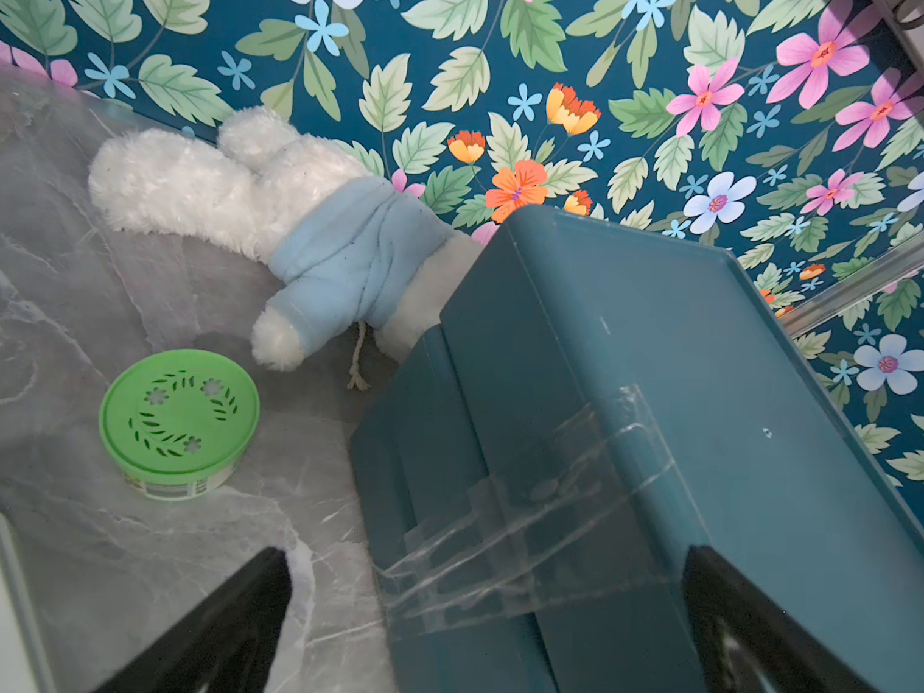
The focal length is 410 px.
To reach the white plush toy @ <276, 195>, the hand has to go left.
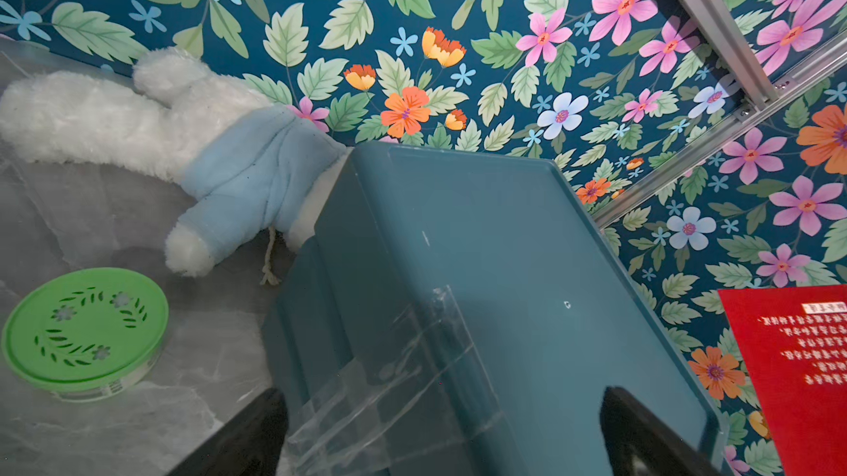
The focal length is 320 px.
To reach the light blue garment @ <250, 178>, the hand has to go left.
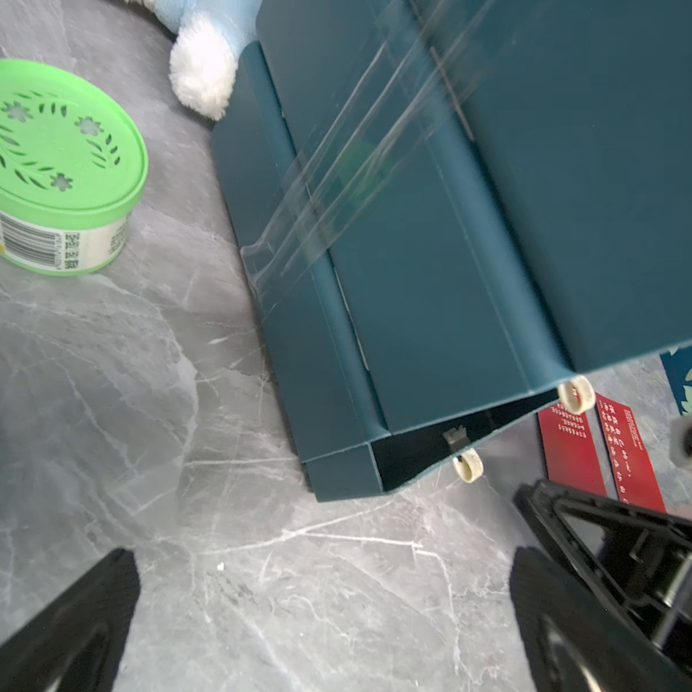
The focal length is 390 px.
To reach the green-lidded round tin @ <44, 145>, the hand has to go left.
